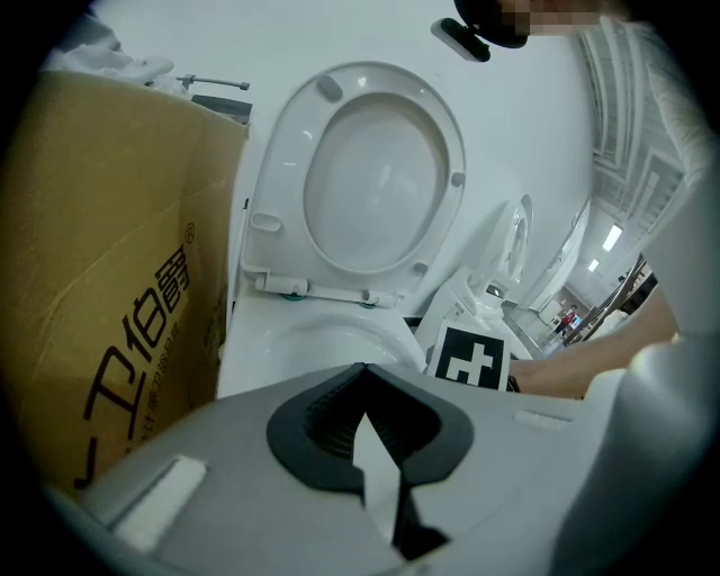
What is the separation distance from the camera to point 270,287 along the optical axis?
256 millimetres

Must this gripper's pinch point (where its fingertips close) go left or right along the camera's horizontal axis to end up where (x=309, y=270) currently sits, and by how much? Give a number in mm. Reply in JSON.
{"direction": "left", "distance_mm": 96}

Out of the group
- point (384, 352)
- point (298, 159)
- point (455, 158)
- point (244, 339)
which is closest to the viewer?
point (298, 159)

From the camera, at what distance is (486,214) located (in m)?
0.663

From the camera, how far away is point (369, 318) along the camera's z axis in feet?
1.183

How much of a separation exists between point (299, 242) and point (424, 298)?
812 millimetres

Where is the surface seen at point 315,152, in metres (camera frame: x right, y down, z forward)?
(-0.061, -0.173, 0.183)

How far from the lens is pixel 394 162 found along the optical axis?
0.234 meters

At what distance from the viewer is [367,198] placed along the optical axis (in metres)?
0.254

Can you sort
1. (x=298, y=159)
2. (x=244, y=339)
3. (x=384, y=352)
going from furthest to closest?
(x=384, y=352), (x=244, y=339), (x=298, y=159)

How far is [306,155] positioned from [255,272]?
18.2 centimetres

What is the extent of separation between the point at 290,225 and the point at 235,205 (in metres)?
0.299

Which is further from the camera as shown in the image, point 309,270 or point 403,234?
point 403,234

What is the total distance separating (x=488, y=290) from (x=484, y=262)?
140mm

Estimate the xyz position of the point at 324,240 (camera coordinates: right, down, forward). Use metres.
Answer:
(-0.061, -0.074, 0.266)

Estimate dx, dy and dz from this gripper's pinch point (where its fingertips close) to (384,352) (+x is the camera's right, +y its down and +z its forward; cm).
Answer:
(4.3, 10.4, 27.1)

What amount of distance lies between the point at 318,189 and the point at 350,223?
0.238 ft

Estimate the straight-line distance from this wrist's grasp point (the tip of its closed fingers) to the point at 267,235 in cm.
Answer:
21.4

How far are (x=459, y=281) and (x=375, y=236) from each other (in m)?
0.631

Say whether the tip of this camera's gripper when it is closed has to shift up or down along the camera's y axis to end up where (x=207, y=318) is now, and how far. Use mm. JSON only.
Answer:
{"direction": "down", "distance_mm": 27}

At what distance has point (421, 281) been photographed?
379 mm

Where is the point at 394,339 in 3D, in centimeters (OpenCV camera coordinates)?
(6.9, 11.6, 35.4)

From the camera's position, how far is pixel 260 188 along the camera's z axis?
0.179 m

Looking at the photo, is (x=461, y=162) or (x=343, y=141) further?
(x=461, y=162)

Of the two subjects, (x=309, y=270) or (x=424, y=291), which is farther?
(x=424, y=291)

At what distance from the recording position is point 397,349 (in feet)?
1.149

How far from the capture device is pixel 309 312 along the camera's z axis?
302 millimetres
